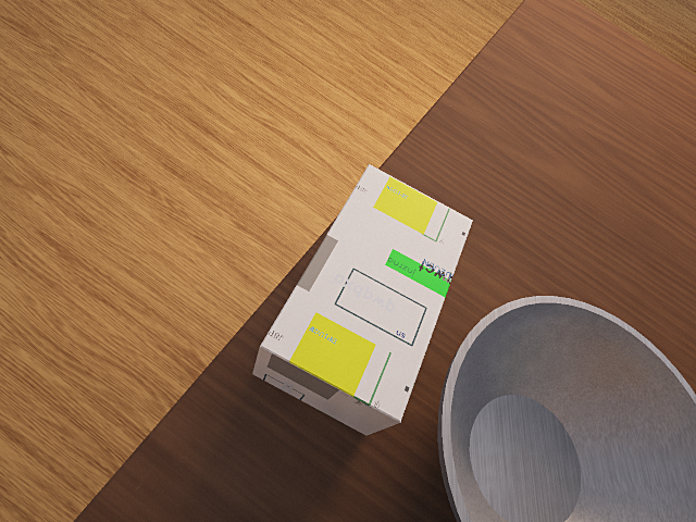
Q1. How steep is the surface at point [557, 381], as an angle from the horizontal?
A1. 46 deg

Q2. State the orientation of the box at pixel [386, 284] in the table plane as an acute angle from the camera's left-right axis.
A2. 65 deg

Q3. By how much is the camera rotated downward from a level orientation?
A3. 58 deg

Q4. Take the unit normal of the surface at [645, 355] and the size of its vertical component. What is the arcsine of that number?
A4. 14 deg

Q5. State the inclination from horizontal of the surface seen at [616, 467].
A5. 46 deg

